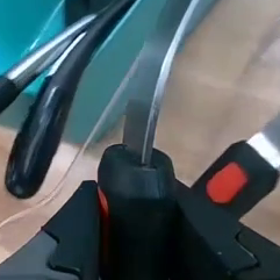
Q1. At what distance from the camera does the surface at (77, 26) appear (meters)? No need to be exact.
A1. The surface at (77, 26) sits about 0.25 m away.

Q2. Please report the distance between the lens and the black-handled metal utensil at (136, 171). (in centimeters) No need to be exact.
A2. Estimated at 9 cm.

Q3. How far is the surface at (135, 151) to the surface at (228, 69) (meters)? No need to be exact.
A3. I get 0.20 m.

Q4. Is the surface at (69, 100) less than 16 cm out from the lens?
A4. No

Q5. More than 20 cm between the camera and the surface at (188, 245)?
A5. No

